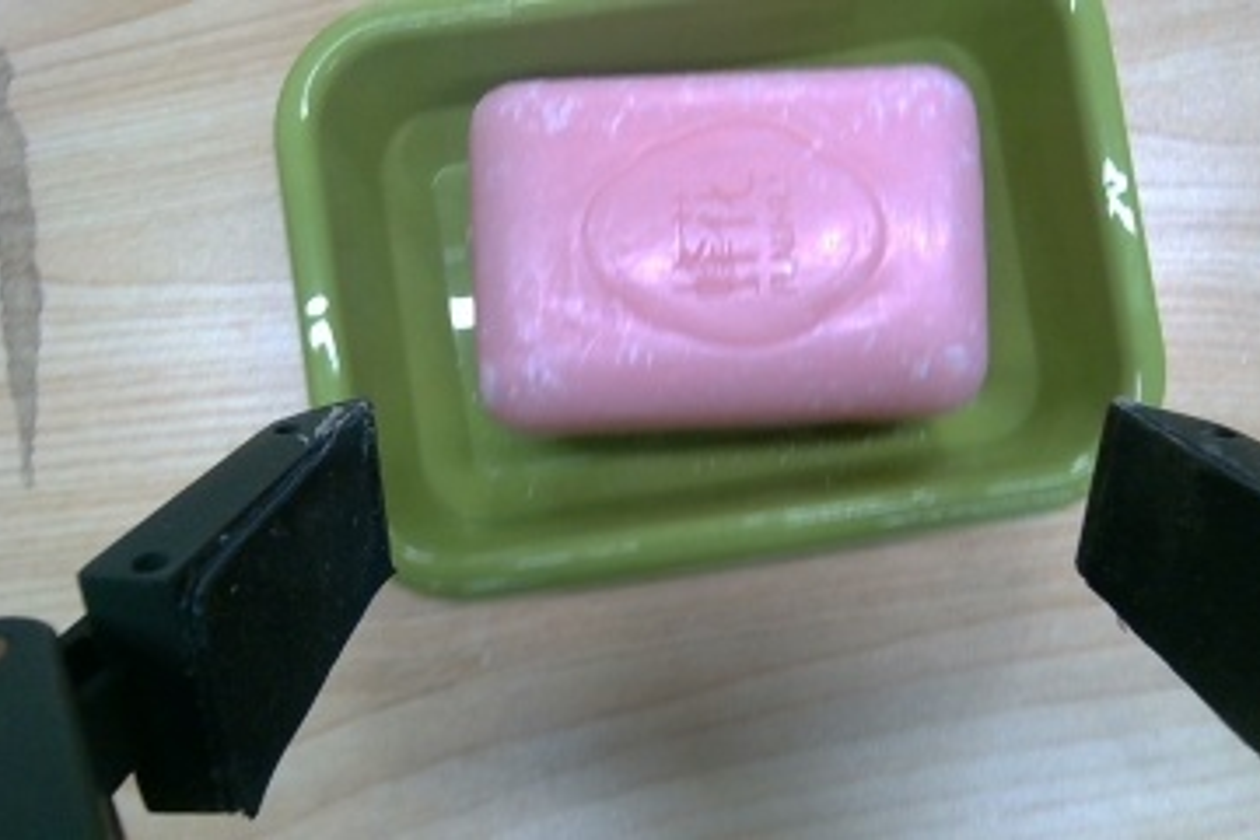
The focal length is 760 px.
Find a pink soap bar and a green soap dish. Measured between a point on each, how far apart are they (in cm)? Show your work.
Pink soap bar: at (729, 218), depth ≈ 10.9 cm
Green soap dish: at (523, 512), depth ≈ 13.6 cm
Gap in the image plane ≈ 5.7 cm
Depth gap = 13.6 - 10.9 = 2.7 cm
Total distance = √(gap in the image plane² + depth gap²) = √(5.7² + 2.7²) = 6.3 cm
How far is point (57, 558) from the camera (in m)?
0.151
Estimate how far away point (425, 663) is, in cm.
14.8
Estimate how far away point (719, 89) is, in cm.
11.2
